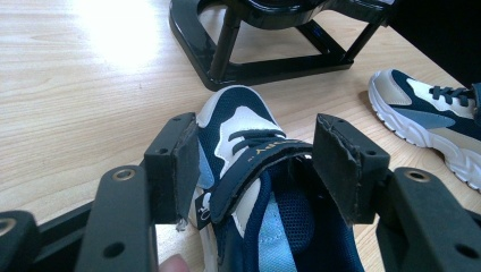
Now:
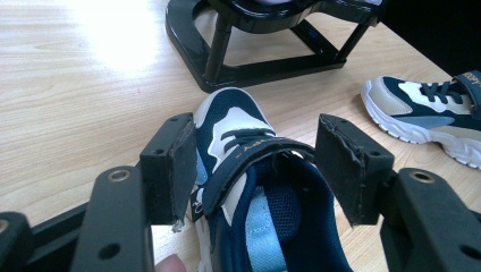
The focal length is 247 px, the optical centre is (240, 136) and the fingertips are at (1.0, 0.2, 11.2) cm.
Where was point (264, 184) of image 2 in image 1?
[275, 189]
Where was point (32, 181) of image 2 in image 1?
[24, 181]
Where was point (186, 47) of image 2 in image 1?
[190, 42]
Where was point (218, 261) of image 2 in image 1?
out of view
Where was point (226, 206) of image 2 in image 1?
[238, 214]
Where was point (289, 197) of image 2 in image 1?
[302, 204]
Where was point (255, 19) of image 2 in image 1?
[266, 14]
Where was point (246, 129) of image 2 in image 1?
[255, 130]
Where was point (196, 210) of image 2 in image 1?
[202, 216]
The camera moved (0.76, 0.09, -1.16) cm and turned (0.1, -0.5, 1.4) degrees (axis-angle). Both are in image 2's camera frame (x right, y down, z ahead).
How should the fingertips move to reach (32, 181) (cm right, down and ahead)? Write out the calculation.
In image 1: (24, 181)
Lens distortion: small
Corrected for the turn = (24, 181) rotated by (-0.1, 0.5, -1.4) degrees = (29, 186)
Disparity in y = 186 - 181 = 5 px, too small to triangulate
Depth by eye ≈ 18.3 cm
Right of the camera ≈ -15.6 cm
Down from the camera ≈ 3.4 cm
Offset = (right, down, depth) - fingertips = (-15.6, 3.4, 18.3) - (1.0, 0.2, 11.2) = (-16.6, 3.2, 7.1) cm
Between the fingers? no
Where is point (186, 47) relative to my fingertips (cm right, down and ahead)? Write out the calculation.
In image 1: (190, 42)
Lens distortion: small
Corrected for the turn = (190, 42) rotated by (-0.1, 0.5, -1.4) degrees = (190, 44)
Disparity in x = 190 - 186 = 4 px, too small to triangulate
Depth by eye ≈ 31.1 cm
Right of the camera = (x - centre x) * depth / focal length = (186 - 240) * 31.1 / 247 = -6.8 cm
Down from the camera = (y - centre y) * depth / focal length = (47 - 136) * 31.1 / 247 = -11.2 cm
Offset = (right, down, depth) - fingertips = (-6.8, -11.2, 31.1) - (1.0, 0.2, 11.2) = (-7.8, -11.4, 19.9) cm
Between the fingers? no
